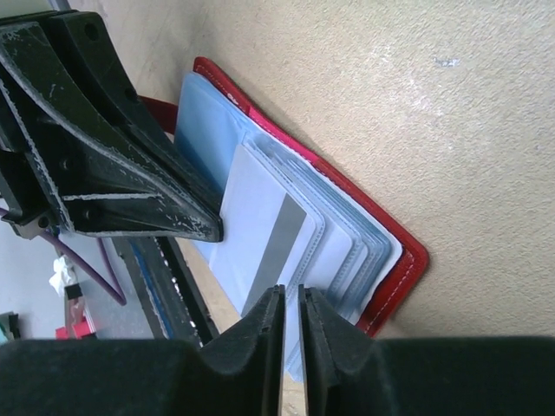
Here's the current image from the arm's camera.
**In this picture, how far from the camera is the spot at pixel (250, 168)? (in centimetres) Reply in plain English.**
The spot at pixel (250, 168) appears at a camera distance of 16.8 centimetres.

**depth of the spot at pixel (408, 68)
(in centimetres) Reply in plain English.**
The spot at pixel (408, 68) lies at roughly 11.4 centimetres from the camera.

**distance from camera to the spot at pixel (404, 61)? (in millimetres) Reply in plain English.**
The distance between the lens and the spot at pixel (404, 61) is 114 millimetres.

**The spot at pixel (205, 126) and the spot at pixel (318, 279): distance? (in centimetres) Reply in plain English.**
Taking depth into account, the spot at pixel (205, 126) and the spot at pixel (318, 279) are 10.4 centimetres apart.

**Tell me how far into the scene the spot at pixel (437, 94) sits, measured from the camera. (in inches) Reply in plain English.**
The spot at pixel (437, 94) is at a depth of 4.3 inches.

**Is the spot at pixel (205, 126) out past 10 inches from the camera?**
nope

